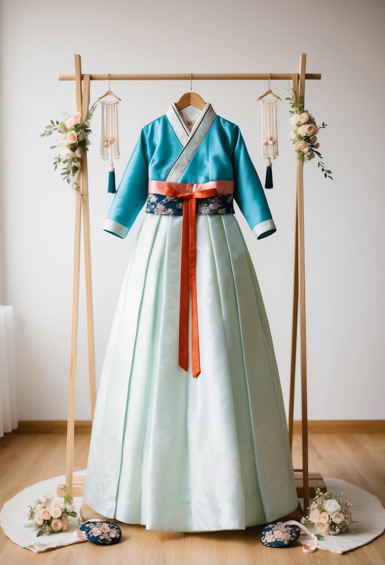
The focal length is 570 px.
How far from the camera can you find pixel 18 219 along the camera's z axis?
11.6 feet

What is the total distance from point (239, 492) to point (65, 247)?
196 centimetres

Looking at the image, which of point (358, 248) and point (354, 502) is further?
point (358, 248)

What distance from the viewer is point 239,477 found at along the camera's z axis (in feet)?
7.14

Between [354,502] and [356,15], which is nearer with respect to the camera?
[354,502]

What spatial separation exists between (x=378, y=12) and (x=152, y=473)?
296cm

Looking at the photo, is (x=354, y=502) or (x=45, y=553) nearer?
(x=45, y=553)

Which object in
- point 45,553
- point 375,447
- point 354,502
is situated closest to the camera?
point 45,553

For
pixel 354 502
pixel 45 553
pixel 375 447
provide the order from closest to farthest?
1. pixel 45 553
2. pixel 354 502
3. pixel 375 447

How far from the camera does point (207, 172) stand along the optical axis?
2.41 metres

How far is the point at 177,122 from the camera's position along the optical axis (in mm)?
2426

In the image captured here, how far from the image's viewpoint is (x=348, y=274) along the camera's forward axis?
3.55 m

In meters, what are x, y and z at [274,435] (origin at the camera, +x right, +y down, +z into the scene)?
(0.34, 0.63, 2.34)

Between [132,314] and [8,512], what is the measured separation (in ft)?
3.47

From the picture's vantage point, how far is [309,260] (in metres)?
3.53

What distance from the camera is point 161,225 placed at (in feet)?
7.92

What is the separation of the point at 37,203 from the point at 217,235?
160 centimetres

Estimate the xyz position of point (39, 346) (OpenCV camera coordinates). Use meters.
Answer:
(-0.97, 0.41, 3.62)

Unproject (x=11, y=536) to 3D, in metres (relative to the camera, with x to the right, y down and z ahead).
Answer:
(-0.73, 1.03, 2.30)

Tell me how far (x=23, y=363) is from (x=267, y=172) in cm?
206

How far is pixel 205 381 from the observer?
225cm

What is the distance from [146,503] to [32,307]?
1.73 meters

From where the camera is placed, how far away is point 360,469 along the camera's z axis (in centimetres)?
309
